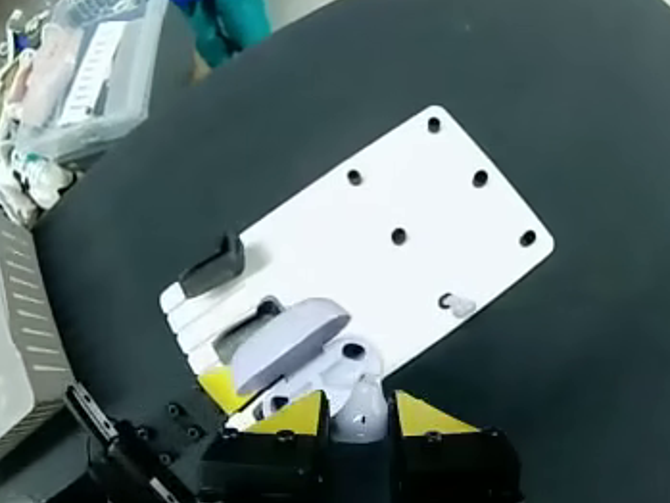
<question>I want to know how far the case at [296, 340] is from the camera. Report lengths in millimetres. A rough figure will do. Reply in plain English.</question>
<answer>About 127 mm.</answer>
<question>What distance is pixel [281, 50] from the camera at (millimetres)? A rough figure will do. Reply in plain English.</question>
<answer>Maybe 384 mm.</answer>
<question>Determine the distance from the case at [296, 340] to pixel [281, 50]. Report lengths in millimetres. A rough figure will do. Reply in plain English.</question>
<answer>It comes to 353 mm.</answer>
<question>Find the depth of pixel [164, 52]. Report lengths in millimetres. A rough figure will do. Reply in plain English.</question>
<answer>Its depth is about 621 mm.</answer>
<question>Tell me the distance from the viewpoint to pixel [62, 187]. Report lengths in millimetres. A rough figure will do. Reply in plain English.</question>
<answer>The depth is 675 mm.</answer>
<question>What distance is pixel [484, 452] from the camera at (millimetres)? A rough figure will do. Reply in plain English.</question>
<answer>Close to 77 mm.</answer>
